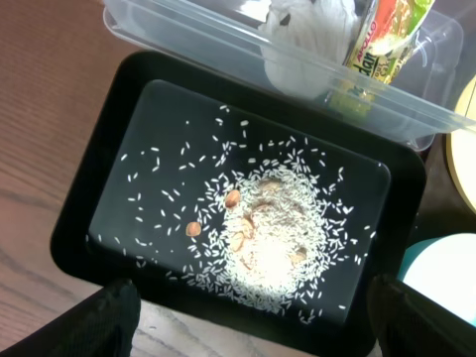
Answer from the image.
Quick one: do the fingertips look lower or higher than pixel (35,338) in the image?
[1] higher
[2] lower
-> [1]
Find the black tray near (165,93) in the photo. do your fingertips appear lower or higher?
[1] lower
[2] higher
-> [1]
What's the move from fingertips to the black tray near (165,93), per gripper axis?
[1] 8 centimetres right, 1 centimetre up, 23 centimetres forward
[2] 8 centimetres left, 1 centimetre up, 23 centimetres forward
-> [2]
